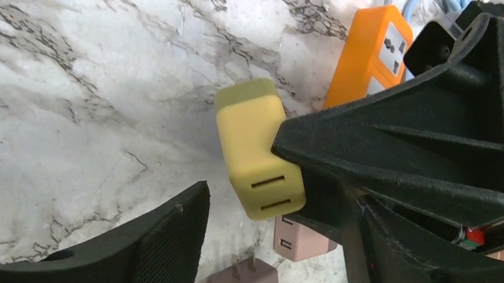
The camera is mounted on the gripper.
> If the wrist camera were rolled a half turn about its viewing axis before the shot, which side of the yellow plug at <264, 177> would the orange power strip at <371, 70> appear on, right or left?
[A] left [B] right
A
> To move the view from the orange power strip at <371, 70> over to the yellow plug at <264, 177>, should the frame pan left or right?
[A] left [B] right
A
